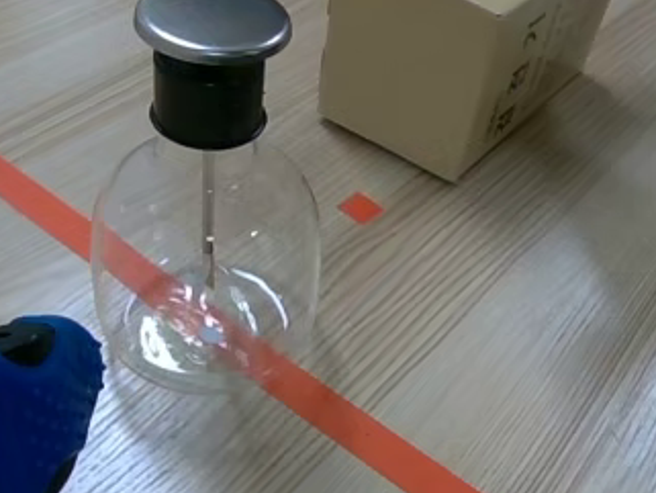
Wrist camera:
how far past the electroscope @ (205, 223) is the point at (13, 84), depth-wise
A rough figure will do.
about 8 inches
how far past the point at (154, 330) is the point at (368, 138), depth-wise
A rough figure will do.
about 6 inches
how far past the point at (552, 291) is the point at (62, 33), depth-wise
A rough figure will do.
about 5 inches
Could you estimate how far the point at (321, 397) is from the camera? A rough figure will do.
about 14 inches
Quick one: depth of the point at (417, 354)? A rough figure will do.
about 14 inches
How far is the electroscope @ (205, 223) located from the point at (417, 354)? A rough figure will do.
about 5 inches
